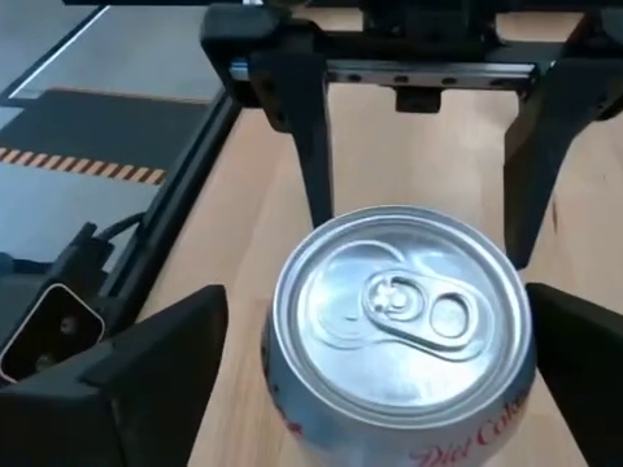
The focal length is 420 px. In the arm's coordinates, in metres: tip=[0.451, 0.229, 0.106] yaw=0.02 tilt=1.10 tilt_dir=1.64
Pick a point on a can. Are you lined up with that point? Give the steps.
Can: pixel (397, 354)
Going straight down, the gripper lands at: (375, 305)
Offset right in the image ≈ 0.004 m
Offset up in the image ≈ -0.020 m
Image right, in the arm's axes = (cos(yaw), sin(yaw)) = (cos(0.02), sin(0.02)) = (1.000, 0.020)
Image up, in the arm's axes = (-sin(yaw), cos(yaw)) = (-0.020, 1.000)
Move = offset right × image right + offset up × image up = 0.004 × (1.000, 0.020) + (-0.020) × (-0.020, 1.000) = (0.004, -0.020) m
Goal = tip + move = (0.451, 0.229) + (0.004, -0.020) = (0.455, 0.209) m
Length of the move = √(0.004² + (-0.020)²) = 0.02040 m
Lined up (within 0.02 m)? 0.02040 ≥ 0.02, so no
